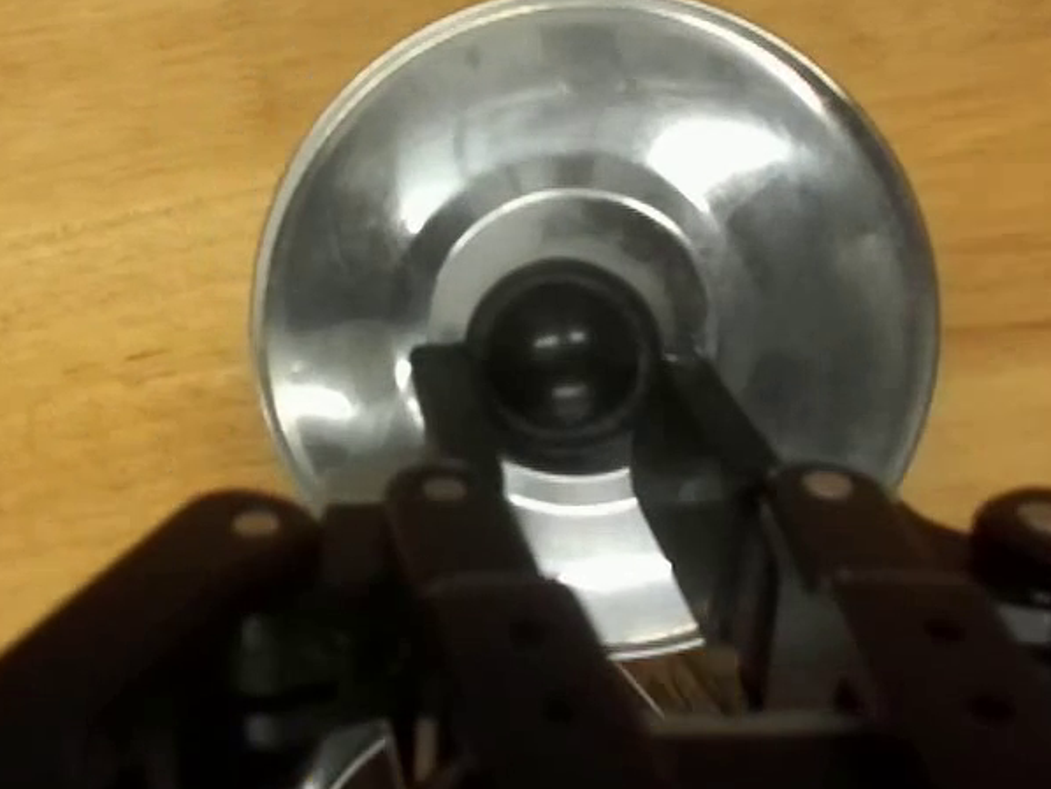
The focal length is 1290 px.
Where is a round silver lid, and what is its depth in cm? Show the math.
Position in the image: (601, 129)
Endpoints: (259, 253), (922, 227)
Size in the image = sqrt((922 - 259)**2 + (253 - 227)**2) = 664 px
True size ~ 9.0 cm
Depth = focal length * true size / size in the image = 1290 * 9.0 / 664 = 17.5 cm
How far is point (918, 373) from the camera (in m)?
0.171
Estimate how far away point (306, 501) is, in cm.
19.5
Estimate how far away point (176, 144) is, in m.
0.333
